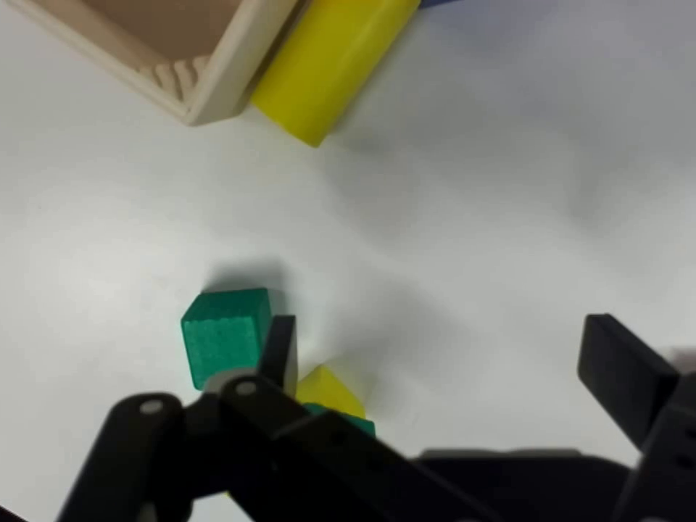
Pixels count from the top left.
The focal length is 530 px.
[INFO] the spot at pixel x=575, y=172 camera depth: 206 mm
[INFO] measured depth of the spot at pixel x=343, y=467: 84 mm
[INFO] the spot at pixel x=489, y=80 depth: 197 mm
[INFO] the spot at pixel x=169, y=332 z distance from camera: 228 mm
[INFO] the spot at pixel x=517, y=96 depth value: 198 mm
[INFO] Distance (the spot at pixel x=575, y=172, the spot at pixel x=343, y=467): 165 mm
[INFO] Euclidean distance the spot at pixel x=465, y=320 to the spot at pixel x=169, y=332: 127 mm
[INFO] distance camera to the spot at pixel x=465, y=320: 226 mm
